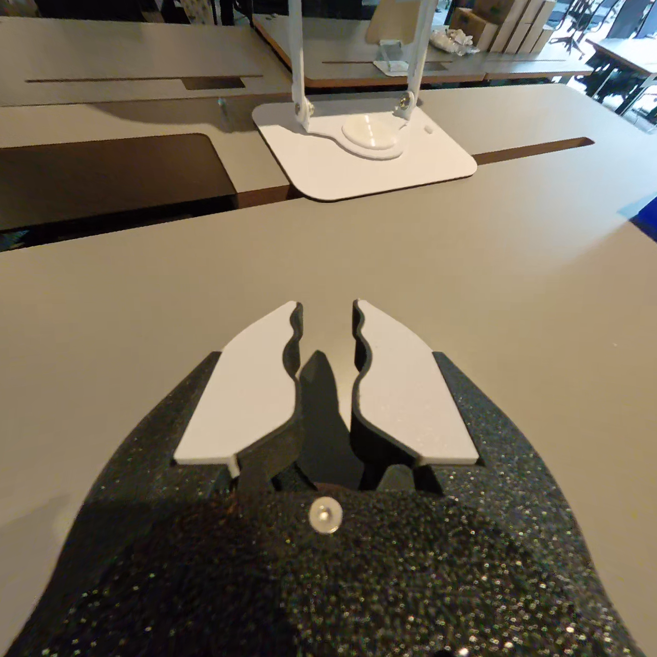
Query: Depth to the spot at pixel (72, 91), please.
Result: 103.5 cm
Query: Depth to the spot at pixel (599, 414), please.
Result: 18.9 cm
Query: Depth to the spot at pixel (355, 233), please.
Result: 23.8 cm
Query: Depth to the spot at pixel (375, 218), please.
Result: 25.1 cm
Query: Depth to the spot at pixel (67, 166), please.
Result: 22.2 cm
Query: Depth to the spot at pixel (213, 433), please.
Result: 6.8 cm
